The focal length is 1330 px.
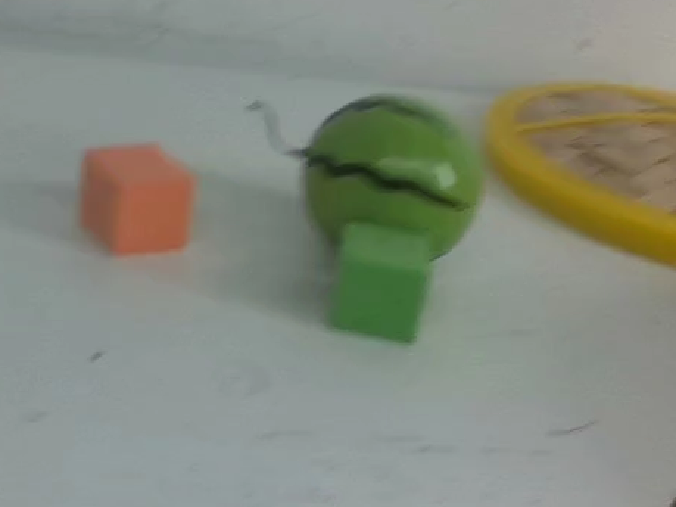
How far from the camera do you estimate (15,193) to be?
0.539 meters

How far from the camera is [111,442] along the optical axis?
40.4 centimetres

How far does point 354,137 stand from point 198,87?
0.570 ft

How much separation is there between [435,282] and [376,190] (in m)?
0.052

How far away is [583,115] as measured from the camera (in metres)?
0.706

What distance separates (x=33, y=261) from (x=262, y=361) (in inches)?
3.89

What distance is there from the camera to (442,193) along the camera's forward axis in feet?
1.732

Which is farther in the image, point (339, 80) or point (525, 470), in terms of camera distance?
point (339, 80)

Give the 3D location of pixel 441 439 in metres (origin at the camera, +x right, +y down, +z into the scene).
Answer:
(0.034, 0.062, 0.448)

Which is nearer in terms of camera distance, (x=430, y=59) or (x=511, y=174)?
(x=511, y=174)

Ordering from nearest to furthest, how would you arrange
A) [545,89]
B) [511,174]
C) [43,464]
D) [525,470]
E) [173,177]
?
[43,464] < [525,470] < [173,177] < [511,174] < [545,89]

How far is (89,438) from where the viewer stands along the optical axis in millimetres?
403

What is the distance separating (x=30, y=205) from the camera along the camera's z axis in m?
0.531

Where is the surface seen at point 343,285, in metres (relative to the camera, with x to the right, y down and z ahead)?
(0.002, 0.012, 0.496)

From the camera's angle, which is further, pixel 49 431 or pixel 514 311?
pixel 514 311

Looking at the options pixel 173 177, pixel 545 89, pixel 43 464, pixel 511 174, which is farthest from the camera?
pixel 545 89

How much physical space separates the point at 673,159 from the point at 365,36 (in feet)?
0.694

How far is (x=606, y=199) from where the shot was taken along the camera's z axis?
0.622 m

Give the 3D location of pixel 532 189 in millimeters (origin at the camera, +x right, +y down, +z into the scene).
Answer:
(91, -30, 640)

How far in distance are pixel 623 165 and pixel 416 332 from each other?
0.667 feet

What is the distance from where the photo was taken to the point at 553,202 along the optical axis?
0.632 m

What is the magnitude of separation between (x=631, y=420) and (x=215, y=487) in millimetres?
167

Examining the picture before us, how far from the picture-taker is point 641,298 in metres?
0.577
